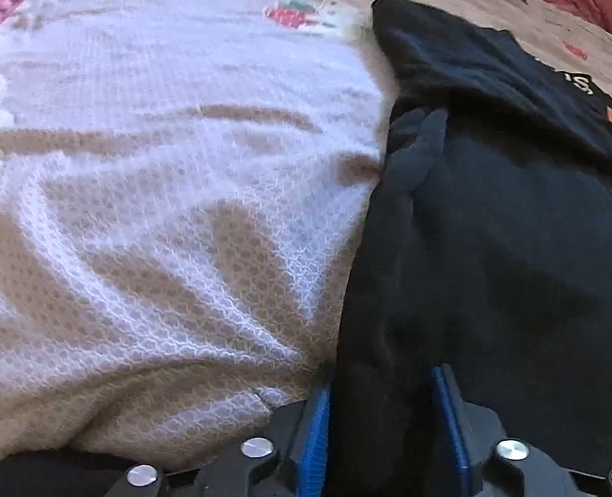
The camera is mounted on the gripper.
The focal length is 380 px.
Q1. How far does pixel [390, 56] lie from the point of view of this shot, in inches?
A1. 9.6 in

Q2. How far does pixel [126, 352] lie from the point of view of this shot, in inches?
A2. 4.0 in

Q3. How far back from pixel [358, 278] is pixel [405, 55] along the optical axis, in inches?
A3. 4.4 in

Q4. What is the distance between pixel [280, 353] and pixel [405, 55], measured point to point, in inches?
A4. 8.3 in

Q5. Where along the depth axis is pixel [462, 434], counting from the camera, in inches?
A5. 3.0 in

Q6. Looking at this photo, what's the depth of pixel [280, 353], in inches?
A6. 4.4 in

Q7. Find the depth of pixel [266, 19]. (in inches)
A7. 10.6 in

